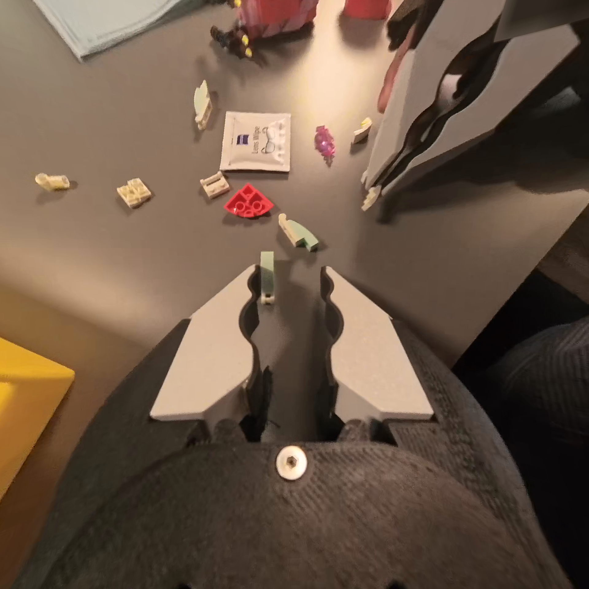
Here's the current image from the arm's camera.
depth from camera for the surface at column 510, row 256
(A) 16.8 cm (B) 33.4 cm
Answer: (A) 16.8 cm
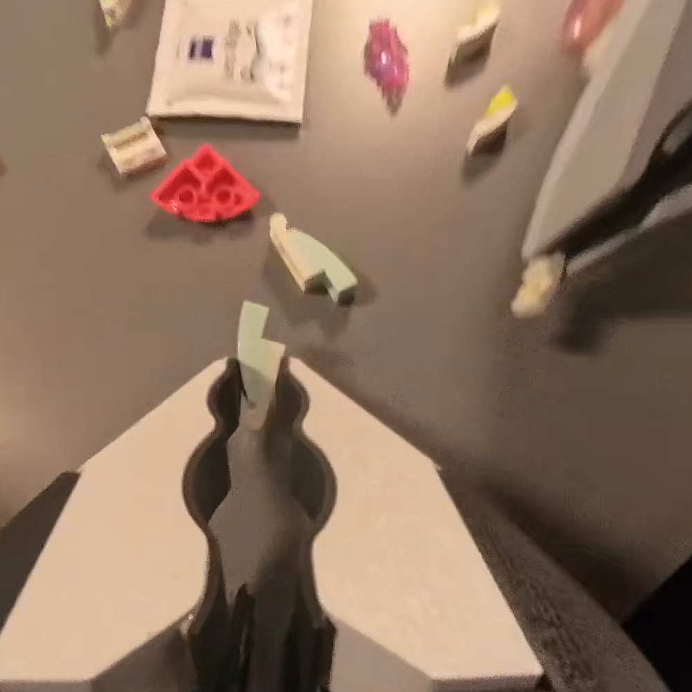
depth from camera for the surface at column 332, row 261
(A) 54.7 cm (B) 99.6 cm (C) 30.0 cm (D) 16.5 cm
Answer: (D) 16.5 cm
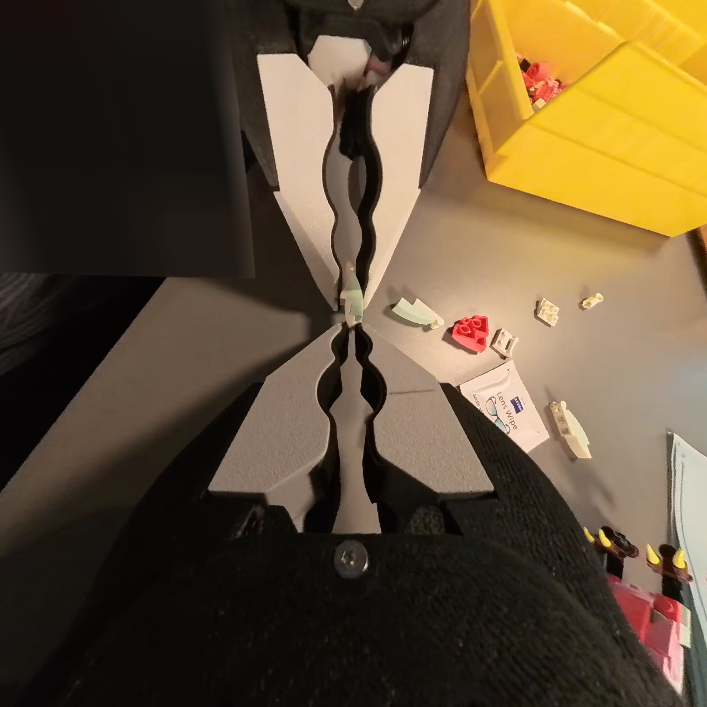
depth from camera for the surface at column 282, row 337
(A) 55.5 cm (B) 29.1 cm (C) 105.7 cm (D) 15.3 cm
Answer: (D) 15.3 cm
